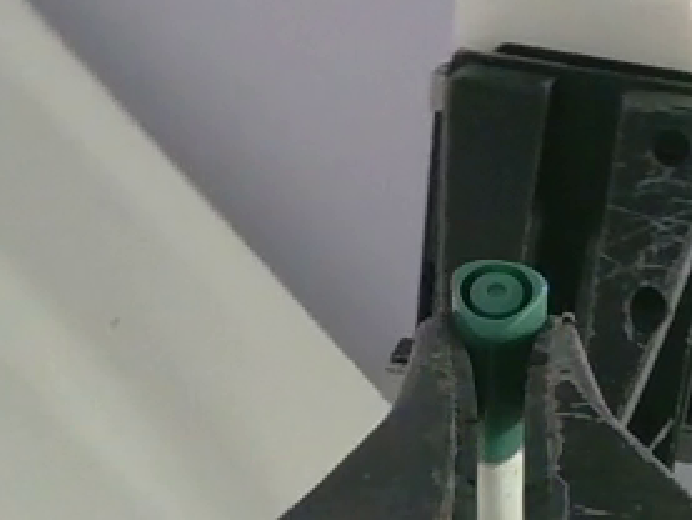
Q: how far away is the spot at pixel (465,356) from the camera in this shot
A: About 127 mm from the camera.
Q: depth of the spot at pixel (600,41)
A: About 228 mm from the camera.
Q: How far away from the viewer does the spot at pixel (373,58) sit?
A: Around 763 mm.
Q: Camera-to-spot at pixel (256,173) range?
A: That's 809 mm.
